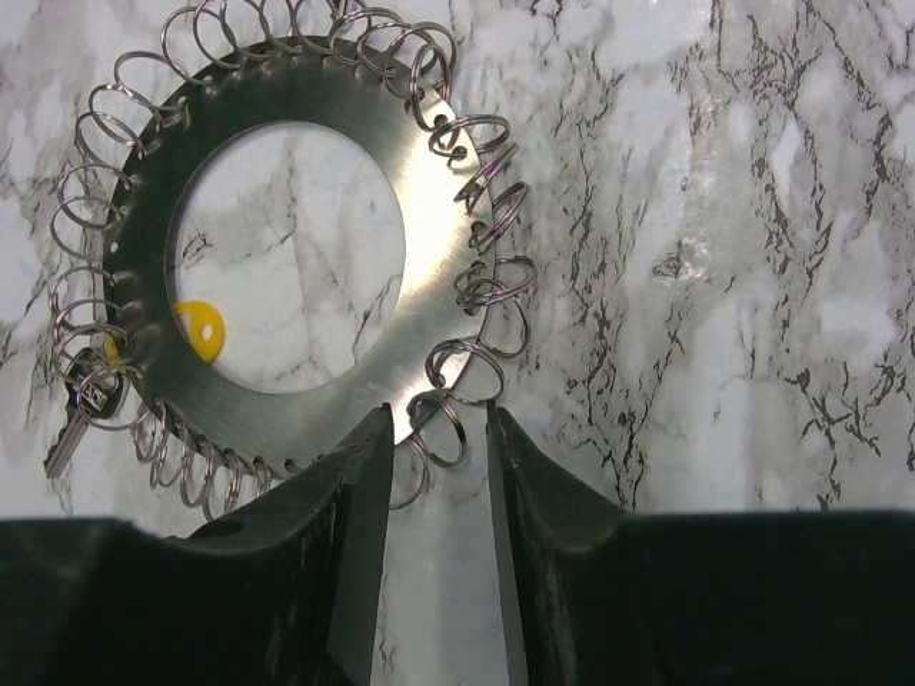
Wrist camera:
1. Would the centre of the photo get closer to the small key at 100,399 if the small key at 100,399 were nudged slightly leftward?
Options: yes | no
no
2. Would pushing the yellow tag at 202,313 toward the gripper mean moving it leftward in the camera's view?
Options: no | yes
no
